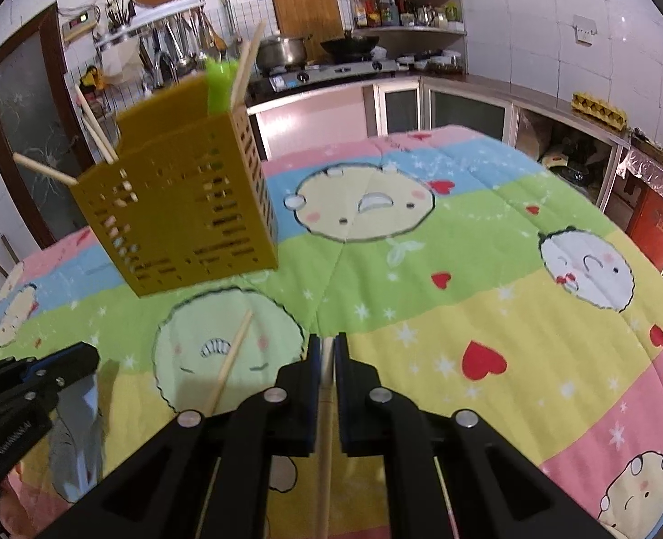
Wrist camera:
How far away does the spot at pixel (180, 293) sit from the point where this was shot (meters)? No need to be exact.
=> 0.22 m.
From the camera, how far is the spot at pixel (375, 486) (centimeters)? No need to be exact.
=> 10 cm.
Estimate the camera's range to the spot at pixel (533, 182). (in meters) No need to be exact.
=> 0.24 m.
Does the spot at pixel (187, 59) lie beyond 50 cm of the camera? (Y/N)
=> Y.
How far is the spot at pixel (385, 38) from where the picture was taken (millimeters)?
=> 1429 mm.
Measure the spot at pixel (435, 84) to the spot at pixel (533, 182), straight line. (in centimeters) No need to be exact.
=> 126 cm.
